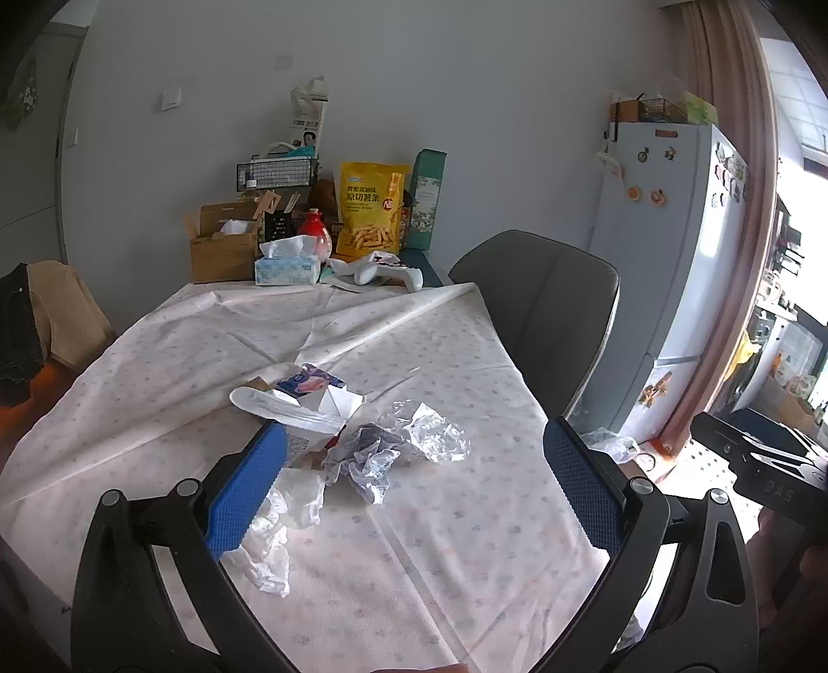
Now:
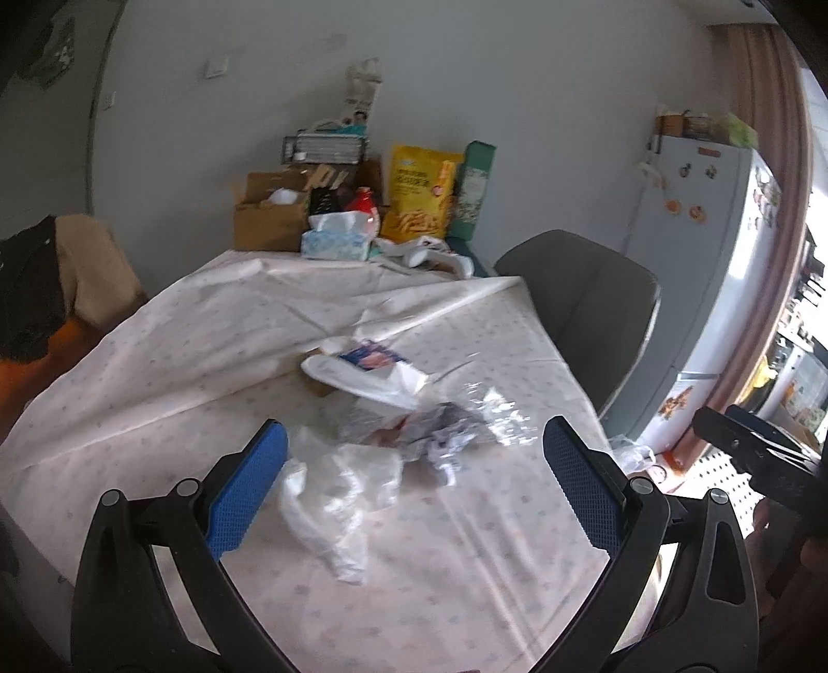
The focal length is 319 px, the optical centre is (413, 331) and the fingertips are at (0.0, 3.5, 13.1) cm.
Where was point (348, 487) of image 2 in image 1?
[270, 507]
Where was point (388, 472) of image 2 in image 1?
[311, 494]
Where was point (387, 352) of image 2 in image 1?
[325, 375]
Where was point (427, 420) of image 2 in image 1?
[349, 442]
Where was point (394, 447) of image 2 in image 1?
[320, 468]
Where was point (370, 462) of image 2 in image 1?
[295, 484]
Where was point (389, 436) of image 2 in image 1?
[319, 458]
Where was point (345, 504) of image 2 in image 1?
[271, 523]
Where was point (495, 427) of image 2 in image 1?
[423, 444]
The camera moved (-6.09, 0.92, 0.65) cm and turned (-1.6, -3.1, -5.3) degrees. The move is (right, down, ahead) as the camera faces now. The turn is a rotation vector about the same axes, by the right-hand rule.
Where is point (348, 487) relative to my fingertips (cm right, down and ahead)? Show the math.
In image 1: (270, 507)
Lens distortion: too large to triangulate
Depth ≈ 19.7 cm
Right of the camera ≈ -4.5 cm
Down from the camera ≈ 10.7 cm
Offset = (right, down, depth) - fingertips = (-4.5, 10.7, 19.7) - (0.0, 3.5, 13.1) = (-4.5, 7.2, 6.6) cm
Is that point where the fingertips would close? no
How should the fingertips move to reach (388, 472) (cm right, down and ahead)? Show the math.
In image 1: (311, 494)
Lens distortion: too large to triangulate
Depth ≈ 21.9 cm
Right of the camera ≈ -1.8 cm
Down from the camera ≈ 10.4 cm
Offset = (right, down, depth) - fingertips = (-1.8, 10.4, 21.9) - (0.0, 3.5, 13.1) = (-1.8, 6.9, 8.8) cm
Is that point where the fingertips would close? no
